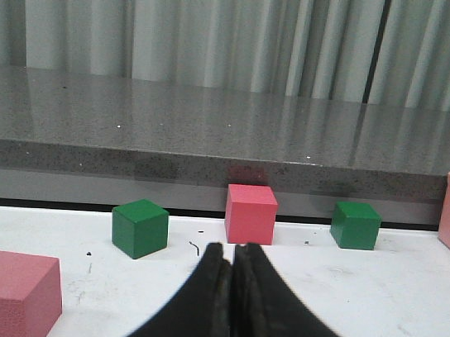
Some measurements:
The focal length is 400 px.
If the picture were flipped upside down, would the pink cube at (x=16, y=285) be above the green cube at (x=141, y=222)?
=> yes
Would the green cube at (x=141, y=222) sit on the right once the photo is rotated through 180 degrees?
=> yes
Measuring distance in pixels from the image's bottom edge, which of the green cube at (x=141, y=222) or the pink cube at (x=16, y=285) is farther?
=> the green cube
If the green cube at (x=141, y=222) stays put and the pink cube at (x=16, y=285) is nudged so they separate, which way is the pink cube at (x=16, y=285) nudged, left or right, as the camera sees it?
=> left
